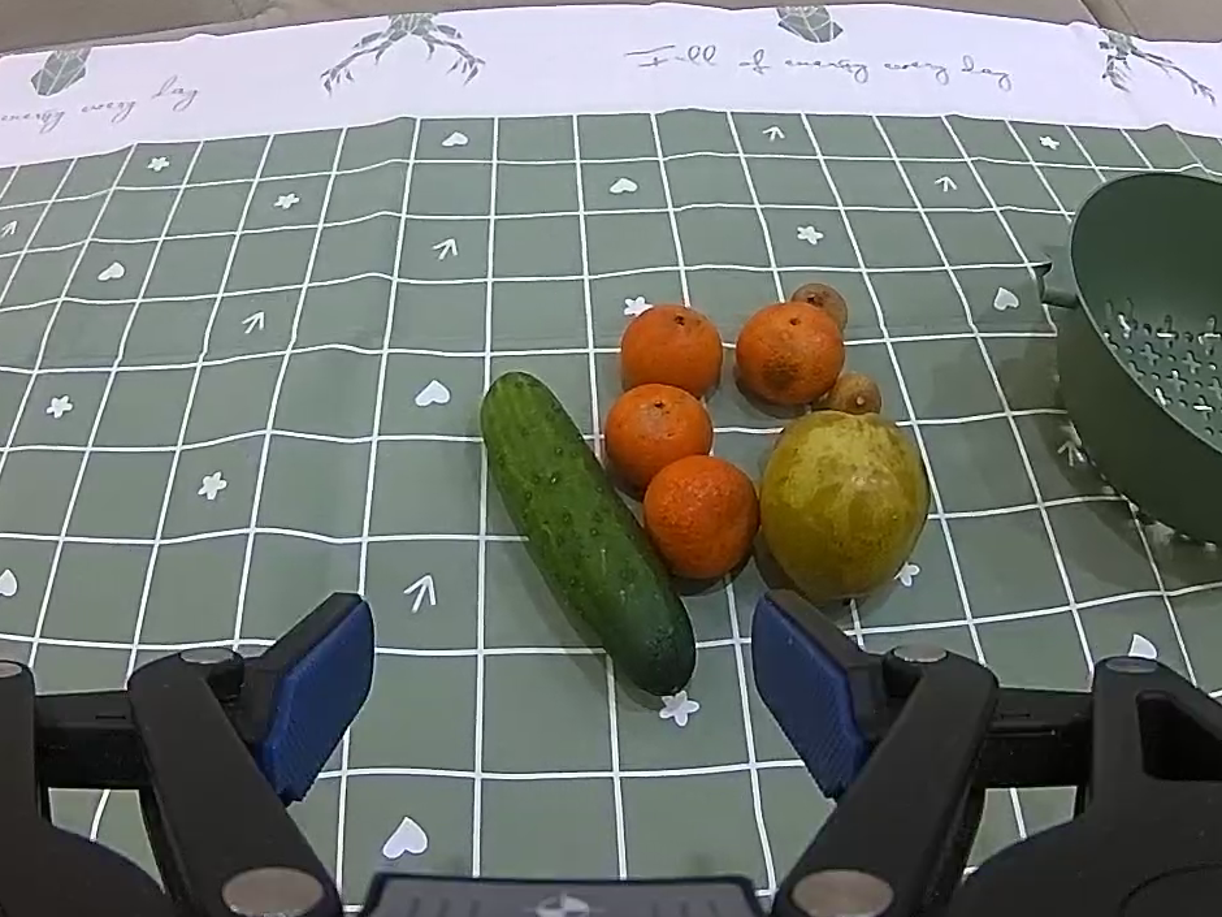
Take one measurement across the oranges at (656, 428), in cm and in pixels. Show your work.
Physical size ≈ 4.4 cm
Opposite edges: (607, 460), (700, 402)
Apparent size = √((700 − 607)² + (460 − 402)²) = 110 px
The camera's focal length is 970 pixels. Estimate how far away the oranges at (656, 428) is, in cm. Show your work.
Depth = focal length × physical size / apparent size = 970 × 4.4 / 110 = 38.8 cm
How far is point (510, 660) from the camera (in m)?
0.348
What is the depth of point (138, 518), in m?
0.391
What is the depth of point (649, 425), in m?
0.377
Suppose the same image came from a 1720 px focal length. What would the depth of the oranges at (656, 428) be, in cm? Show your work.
Depth = focal length × physical size / apparent size = 1720 × 4.4 / 110 = 68.8 cm
